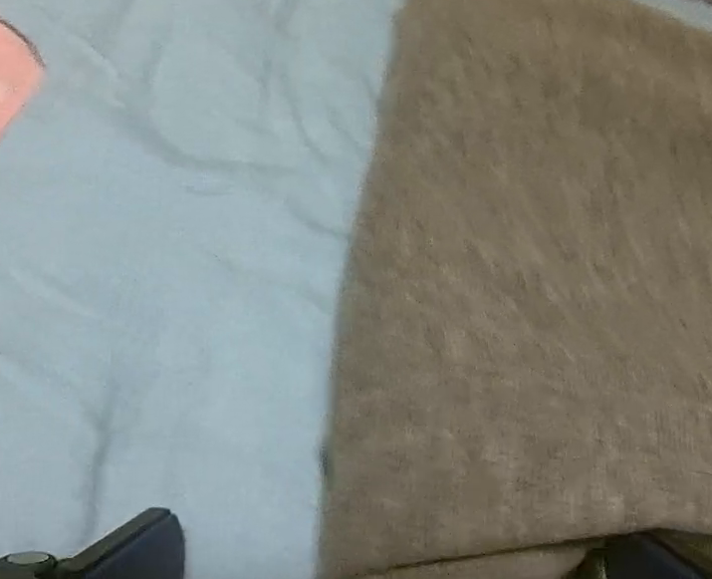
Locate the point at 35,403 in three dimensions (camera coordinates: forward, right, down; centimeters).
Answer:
(17.1, -7.9, 2.7)

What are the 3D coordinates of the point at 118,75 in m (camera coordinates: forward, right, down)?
(0.256, -0.087, -0.079)

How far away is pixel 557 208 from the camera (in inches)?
8.42

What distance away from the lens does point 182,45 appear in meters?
0.275

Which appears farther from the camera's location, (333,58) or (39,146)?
(333,58)

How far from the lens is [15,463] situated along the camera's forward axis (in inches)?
6.27

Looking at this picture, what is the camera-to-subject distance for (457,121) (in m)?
0.228

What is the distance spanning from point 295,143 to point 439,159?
0.060 metres

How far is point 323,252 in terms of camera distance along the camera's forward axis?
0.226 metres

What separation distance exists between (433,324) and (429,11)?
0.449 feet

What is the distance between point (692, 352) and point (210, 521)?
133mm

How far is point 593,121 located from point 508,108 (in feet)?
0.095

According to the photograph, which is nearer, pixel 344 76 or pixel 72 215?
pixel 72 215

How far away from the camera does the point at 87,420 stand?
17.2 cm

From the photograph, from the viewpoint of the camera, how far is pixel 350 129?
0.872 ft

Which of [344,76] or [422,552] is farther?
[344,76]

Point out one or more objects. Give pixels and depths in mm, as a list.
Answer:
- folded grey knit pants (685, 297): 204 mm

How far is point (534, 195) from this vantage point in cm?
21.5
